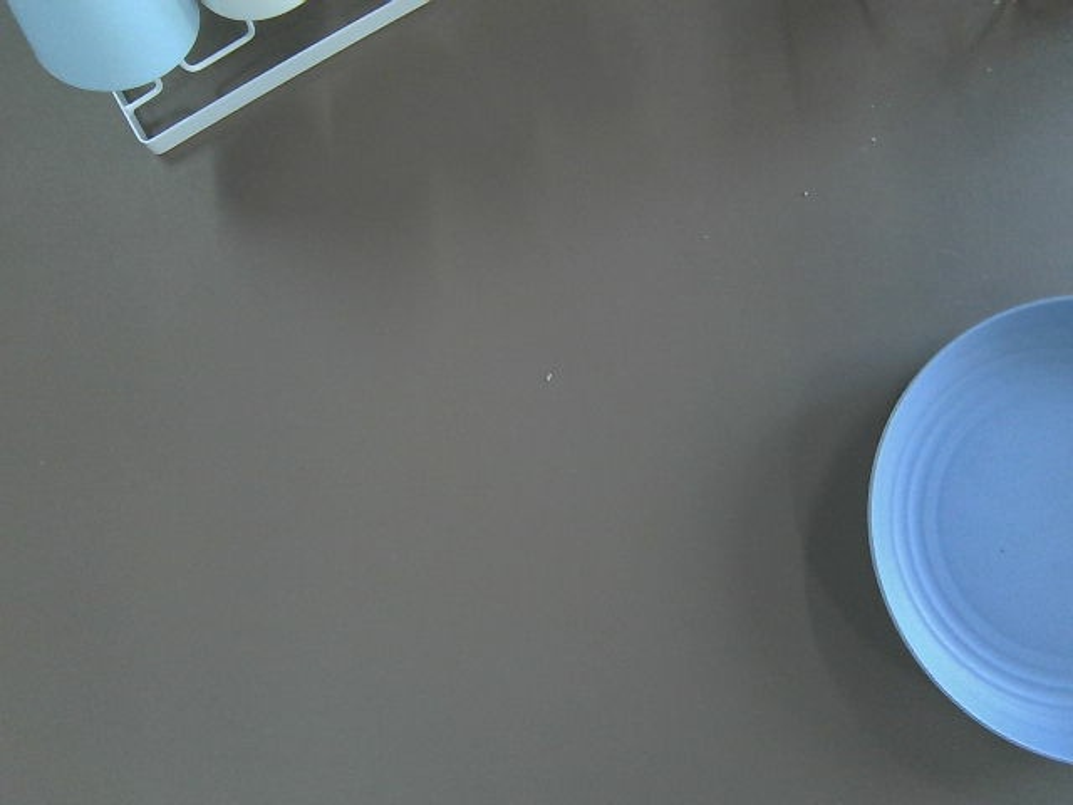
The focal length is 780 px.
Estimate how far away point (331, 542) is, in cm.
41.4
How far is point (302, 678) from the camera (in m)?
0.405
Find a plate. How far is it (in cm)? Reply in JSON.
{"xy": [990, 539], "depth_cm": 39.9}
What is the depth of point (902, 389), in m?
0.414
